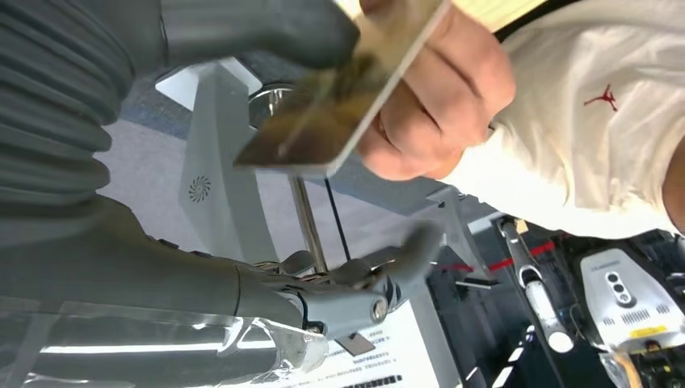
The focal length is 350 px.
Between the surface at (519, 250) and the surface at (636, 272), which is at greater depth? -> surface at (519, 250)
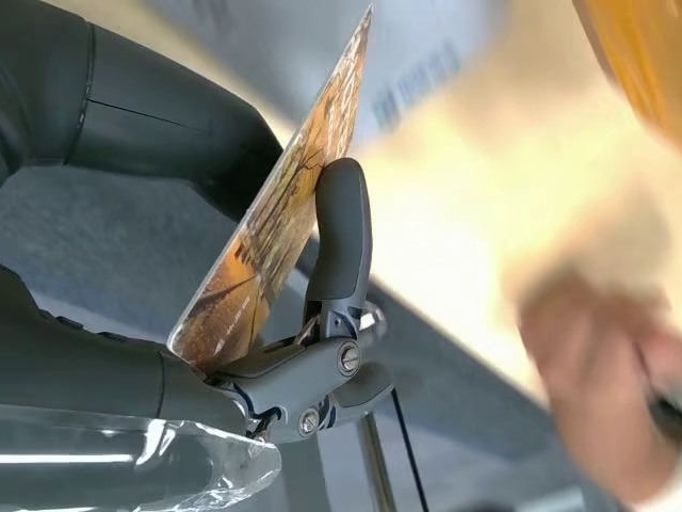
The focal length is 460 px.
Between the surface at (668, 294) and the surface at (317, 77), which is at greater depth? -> surface at (668, 294)
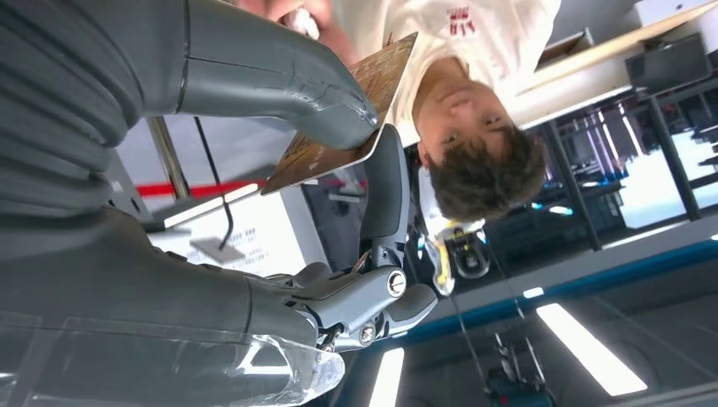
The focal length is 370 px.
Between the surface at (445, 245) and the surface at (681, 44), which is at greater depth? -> surface at (681, 44)
